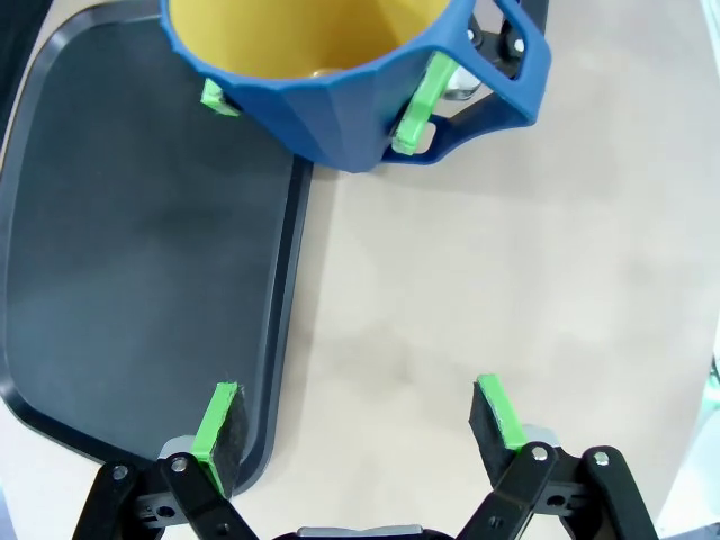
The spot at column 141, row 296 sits 0.235 meters from the camera.
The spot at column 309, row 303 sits 0.232 meters from the camera.
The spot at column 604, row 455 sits 0.091 meters from the camera.
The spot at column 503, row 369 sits 0.226 meters from the camera.
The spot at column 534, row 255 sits 0.223 meters from the camera.
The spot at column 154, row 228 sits 0.234 meters from the camera.
